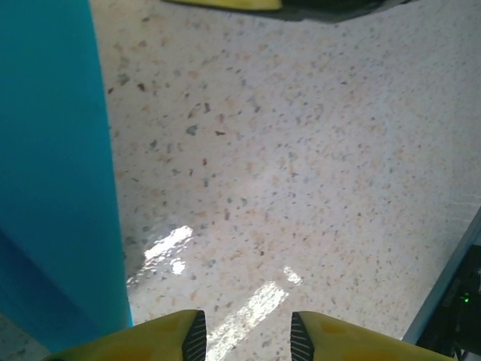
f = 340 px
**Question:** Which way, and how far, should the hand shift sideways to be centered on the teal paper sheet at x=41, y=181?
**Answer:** Left: 5.2 cm.

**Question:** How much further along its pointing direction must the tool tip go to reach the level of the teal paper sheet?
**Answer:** ~0.8 cm.

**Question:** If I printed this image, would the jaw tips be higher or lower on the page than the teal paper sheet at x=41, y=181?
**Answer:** Lower.

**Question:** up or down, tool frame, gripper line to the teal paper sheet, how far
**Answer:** Up: 4.0 cm.

